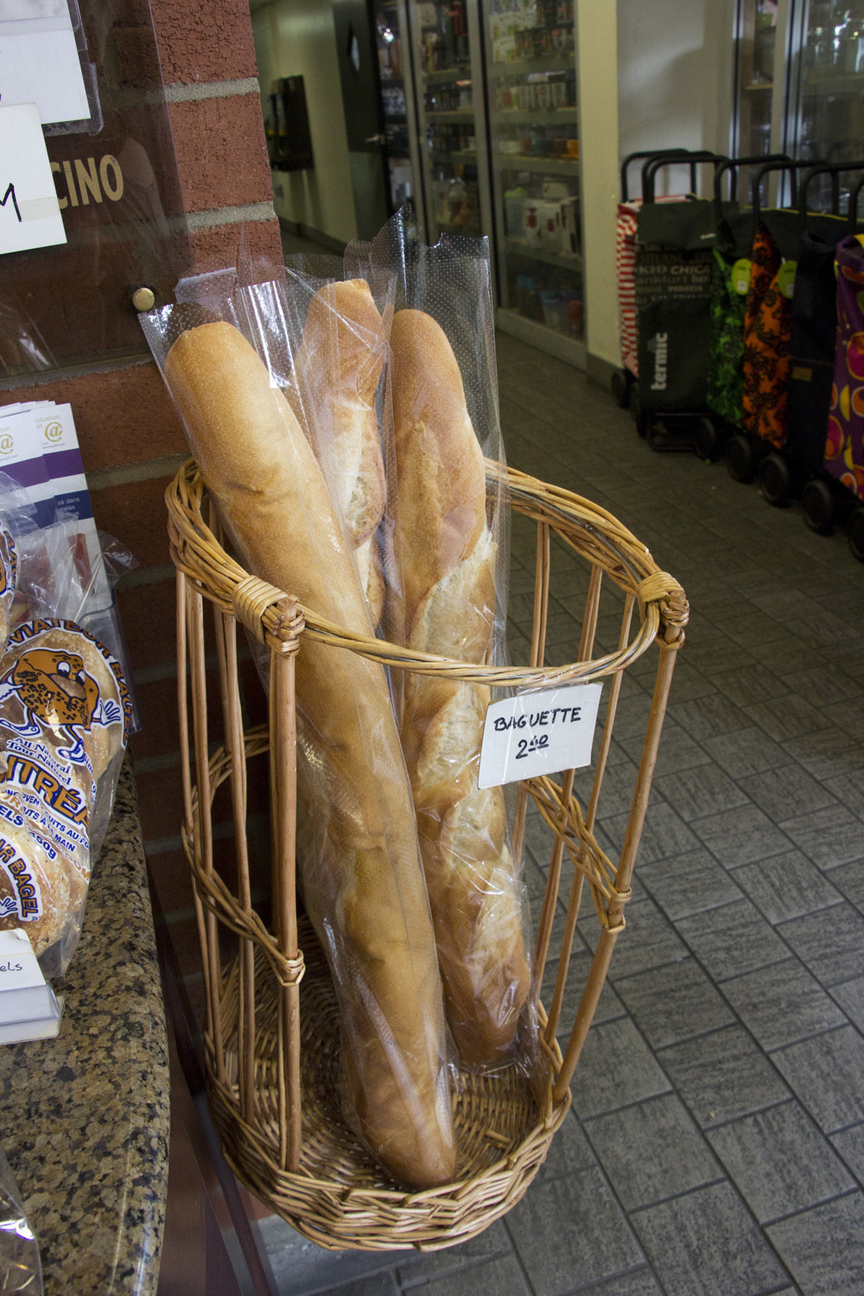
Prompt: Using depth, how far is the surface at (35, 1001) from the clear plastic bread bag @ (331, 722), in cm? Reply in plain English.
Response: Around 22.9cm.

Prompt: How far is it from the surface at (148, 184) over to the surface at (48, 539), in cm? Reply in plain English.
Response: 24.4cm or so.

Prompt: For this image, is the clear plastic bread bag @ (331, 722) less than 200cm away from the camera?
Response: Yes

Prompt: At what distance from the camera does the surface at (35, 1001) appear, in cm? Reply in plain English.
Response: Looks like 65.5cm.

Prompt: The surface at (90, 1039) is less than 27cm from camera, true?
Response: No

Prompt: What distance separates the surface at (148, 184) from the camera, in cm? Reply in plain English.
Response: It's roughly 87.8cm from the lens.

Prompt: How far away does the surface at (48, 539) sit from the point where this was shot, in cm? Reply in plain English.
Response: That's 85.1cm.

